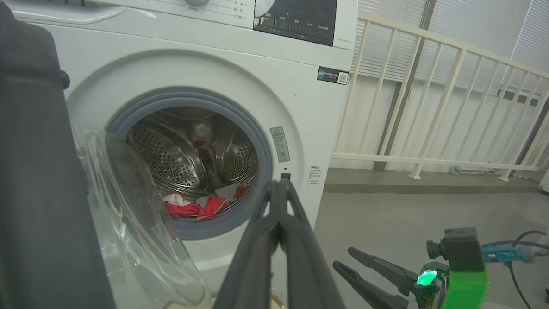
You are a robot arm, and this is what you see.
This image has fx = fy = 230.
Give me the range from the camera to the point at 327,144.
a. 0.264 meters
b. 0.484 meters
b
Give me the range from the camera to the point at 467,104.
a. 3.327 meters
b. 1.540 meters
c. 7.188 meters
b
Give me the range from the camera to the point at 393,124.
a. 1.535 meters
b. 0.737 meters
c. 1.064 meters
a
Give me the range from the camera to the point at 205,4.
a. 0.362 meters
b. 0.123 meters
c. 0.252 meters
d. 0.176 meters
a
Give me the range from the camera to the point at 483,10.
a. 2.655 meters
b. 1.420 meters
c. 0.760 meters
b
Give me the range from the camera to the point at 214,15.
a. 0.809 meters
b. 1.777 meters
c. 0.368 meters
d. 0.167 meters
c
